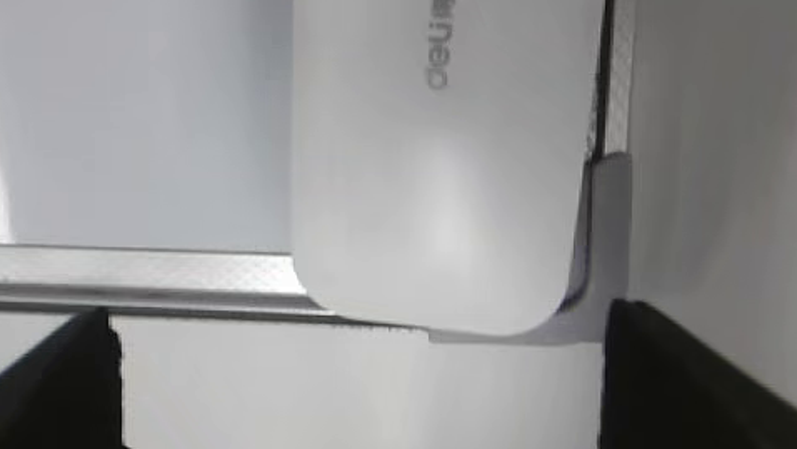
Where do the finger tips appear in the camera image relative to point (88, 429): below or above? The finger tips appear above point (88, 429) in the camera image.
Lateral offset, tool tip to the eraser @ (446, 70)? Close to 2.0 centimeters right.
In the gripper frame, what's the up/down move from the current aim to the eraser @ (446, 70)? You need 2.5 centimeters up.
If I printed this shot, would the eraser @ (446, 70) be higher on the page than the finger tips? Yes.
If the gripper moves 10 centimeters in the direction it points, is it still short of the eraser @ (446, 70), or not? No.
